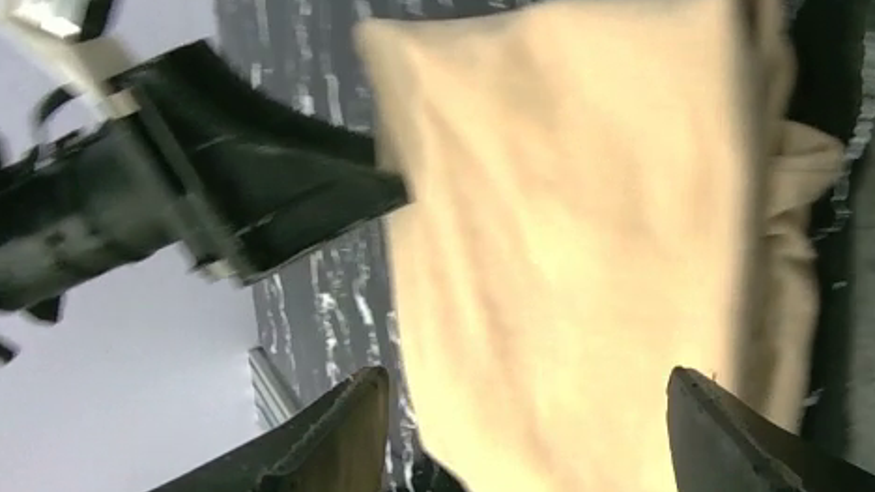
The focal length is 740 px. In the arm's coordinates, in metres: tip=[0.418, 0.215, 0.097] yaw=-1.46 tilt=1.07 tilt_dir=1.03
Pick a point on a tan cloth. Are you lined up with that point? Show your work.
Tan cloth: at (612, 176)
Where the gripper would land if lowered straight down: (762, 311)
Error right in the picture ≈ -0.063 m
Error up in the picture ≈ 0.026 m
Picture right, in the arm's axes = (cos(yaw), sin(yaw)) = (cos(-1.46), sin(-1.46)) = (0.111, -0.994)
Picture up, in the arm's axes = (-sin(yaw), cos(yaw)) = (0.994, 0.111)
Move = error right * picture right + error up * picture up = -0.063 * (0.111, -0.994) + 0.026 * (0.994, 0.111) = (0.019, 0.066) m
Target = tip + move = (0.418, 0.215) + (0.019, 0.066) = (0.437, 0.281) m
Distance to move = sqrt(0.019^2 + 0.066^2) = 0.069 m
Lined up (within 0.02 m)? 0.069 >= 0.02, so no
